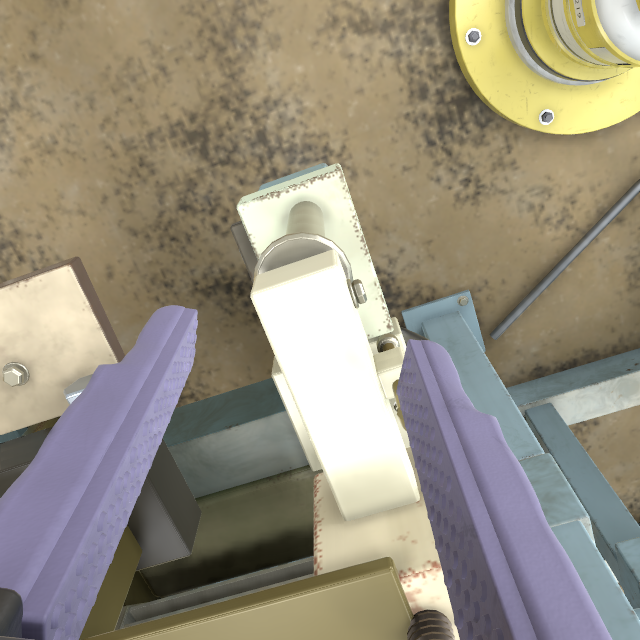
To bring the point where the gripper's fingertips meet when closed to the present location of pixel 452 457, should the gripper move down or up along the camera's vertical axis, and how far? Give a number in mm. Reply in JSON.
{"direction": "down", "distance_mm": 18}

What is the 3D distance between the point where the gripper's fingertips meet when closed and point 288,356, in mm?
66

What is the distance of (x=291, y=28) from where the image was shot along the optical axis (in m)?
1.02

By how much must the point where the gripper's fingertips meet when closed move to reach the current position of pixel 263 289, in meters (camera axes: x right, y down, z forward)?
(-0.015, -0.020, 0.055)

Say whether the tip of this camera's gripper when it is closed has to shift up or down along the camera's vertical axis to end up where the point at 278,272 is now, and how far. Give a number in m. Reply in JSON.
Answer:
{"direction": "up", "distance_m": 0.027}

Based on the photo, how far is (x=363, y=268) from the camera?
371mm

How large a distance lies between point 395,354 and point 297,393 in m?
0.04

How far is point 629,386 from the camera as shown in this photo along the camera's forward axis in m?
1.19

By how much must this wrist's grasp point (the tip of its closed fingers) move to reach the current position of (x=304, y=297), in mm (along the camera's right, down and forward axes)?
(0, -17, 56)

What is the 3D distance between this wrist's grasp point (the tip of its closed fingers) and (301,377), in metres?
0.07

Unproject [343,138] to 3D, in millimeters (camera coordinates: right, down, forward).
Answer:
(42, -327, 1085)

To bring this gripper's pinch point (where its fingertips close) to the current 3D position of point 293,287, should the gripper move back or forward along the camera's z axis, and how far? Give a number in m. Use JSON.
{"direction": "forward", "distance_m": 0.054}

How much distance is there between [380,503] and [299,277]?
0.354 feet

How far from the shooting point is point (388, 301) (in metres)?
1.21

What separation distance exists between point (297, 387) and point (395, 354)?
43mm

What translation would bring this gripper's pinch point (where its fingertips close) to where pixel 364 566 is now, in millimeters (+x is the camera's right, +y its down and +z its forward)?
(22, 84, 59)

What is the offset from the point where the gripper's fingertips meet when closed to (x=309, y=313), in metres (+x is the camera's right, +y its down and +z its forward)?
(0.002, -0.011, 0.058)

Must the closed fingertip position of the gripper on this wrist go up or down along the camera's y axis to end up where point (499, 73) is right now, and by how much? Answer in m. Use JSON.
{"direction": "up", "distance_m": 0.419}

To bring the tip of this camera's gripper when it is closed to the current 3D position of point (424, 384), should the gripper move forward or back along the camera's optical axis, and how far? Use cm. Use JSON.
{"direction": "back", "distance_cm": 2.6}

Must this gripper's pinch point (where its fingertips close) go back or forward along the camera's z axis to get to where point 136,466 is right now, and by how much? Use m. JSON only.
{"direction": "back", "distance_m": 0.058}
